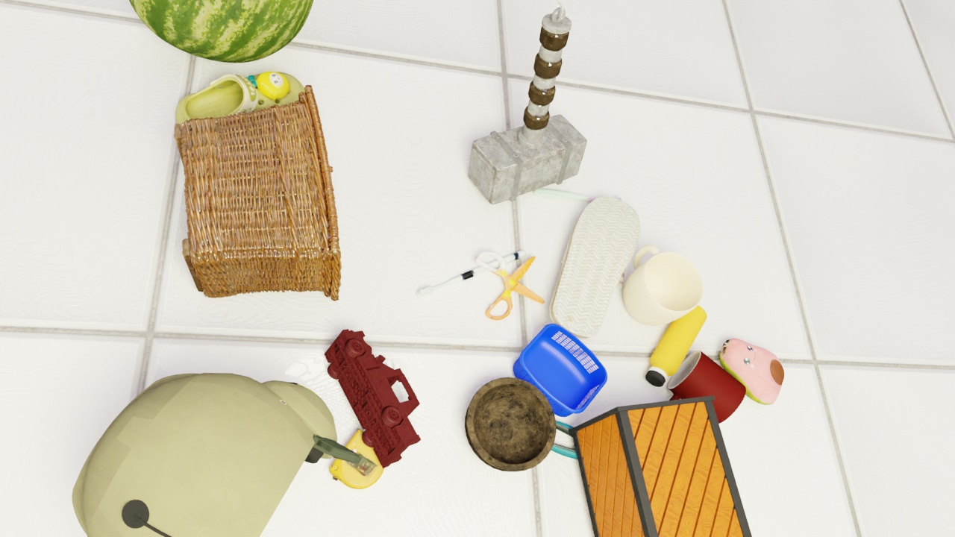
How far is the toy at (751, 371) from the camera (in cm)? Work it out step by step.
Opposite edges: (725, 340), (776, 400)
True span ≈ 12.0 cm
Span in the image = √((776 − 725)² + (400 − 340)²) = 79 px
Focal length ≈ 680 px
Distance from the camera = focal length × true span ÷ span in the image = 680 × 12.0 ÷ 79 = 103.3 cm
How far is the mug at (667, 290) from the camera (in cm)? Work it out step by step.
Opposite edges: (622, 287), (703, 286)
True span ≈ 12.1 cm
Span in the image = √((703 − 622)² + (287 − 286)²) = 81 px
Distance from the camera = focal length × true span ÷ span in the image = 680 × 12.1 ÷ 81 = 101.6 cm
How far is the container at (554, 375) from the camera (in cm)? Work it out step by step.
Opposite edges: (529, 343), (592, 400)
True span ≈ 12.0 cm
Span in the image = √((592 − 529)² + (400 − 343)²) = 85 px
Distance from the camera = focal length × true span ÷ span in the image = 680 × 12.0 ÷ 85 = 96.0 cm
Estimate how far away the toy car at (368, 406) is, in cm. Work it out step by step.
Opposite edges: (343, 330), (404, 450)
True span ≈ 17.1 cm
Span in the image = √((404 − 343)² + (450 − 330)²) = 135 px
Distance from the camera = focal length × true span ÷ span in the image = 680 × 17.1 ÷ 135 = 86.1 cm
